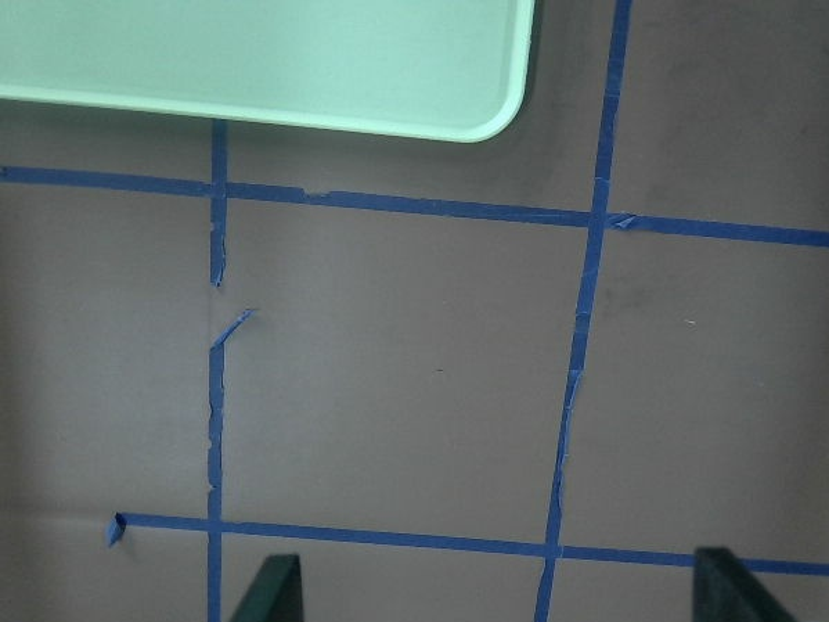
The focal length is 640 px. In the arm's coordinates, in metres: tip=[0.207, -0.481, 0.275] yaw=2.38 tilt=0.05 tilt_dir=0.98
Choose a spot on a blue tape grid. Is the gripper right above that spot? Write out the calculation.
Blue tape grid: at (219, 190)
Spot straight below the gripper: (462, 355)
Gap right in the picture: about -0.153 m
Gap up in the picture: about 0.113 m
Picture right, in the arm's axes = (cos(yaw), sin(yaw)) = (cos(2.38), sin(2.38)) = (-0.724, 0.690)
Picture up, in the arm's axes = (-sin(yaw), cos(yaw)) = (-0.690, -0.724)
Move = gap right * picture right + gap up * picture up = -0.153 * (-0.724, 0.690) + 0.113 * (-0.690, -0.724) = (0.033, -0.187) m
Goal = tip + move = (0.207, -0.481) + (0.033, -0.187) = (0.240, -0.668) m
Distance to move = sqrt(0.033^2 + (-0.187)^2) = 0.190 m
Lined up (within 0.02 m)? 0.190 >= 0.02, so no
